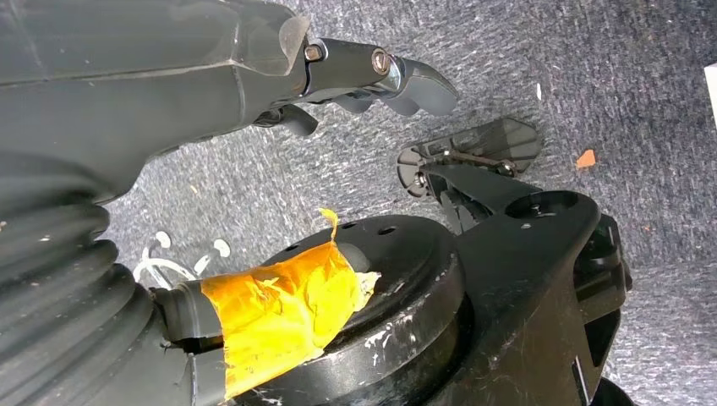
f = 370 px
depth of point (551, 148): 22 inches.
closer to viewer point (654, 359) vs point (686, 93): Point (686, 93).
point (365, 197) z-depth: 28 inches.
